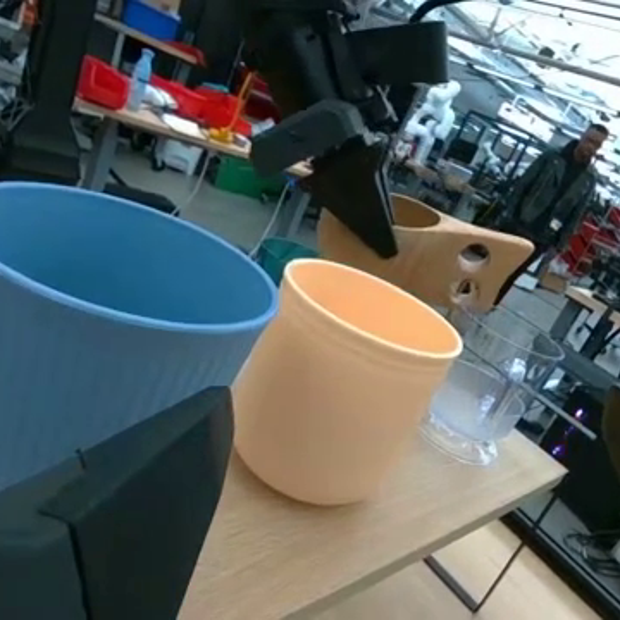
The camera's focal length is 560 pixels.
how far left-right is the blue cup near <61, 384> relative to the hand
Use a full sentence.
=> Measured left/right from the fingertips, the blue cup near <61, 384> sits 2.9 in left.
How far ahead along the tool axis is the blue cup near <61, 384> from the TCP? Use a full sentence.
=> The forward distance from the fingertips along the approach axis to the blue cup near <61, 384> is 0.3 in.
